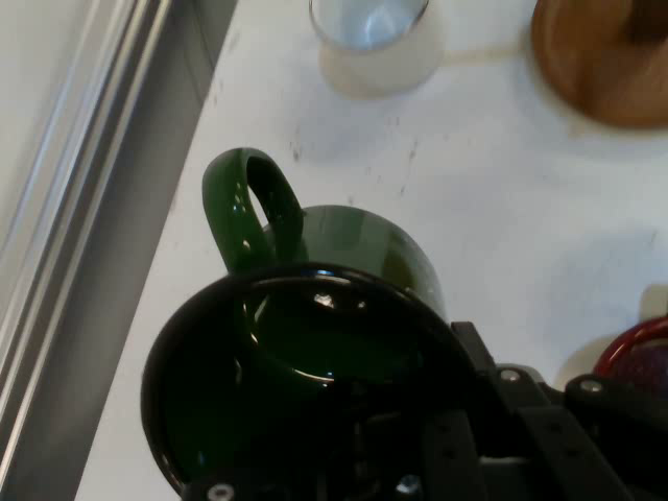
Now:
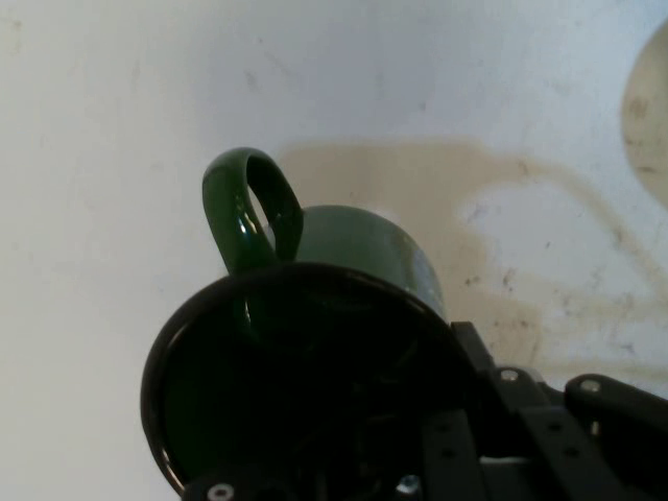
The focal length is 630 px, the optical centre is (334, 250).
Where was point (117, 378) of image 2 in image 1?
out of view
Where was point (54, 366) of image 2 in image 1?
out of view
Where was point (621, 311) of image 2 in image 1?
out of view
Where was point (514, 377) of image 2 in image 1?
on the gripper
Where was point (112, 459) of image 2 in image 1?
out of view
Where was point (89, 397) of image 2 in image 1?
out of view
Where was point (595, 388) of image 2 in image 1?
on the gripper
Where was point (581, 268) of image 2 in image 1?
out of view
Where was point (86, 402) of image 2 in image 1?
out of view
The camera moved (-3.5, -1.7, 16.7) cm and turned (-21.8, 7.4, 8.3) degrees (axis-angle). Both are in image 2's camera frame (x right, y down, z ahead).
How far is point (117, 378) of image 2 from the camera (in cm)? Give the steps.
In image 1: out of view, so can't triangulate
Depth ≈ 35.2 cm
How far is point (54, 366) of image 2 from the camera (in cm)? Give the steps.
In image 1: out of view, so can't triangulate
Depth ≈ 36.0 cm
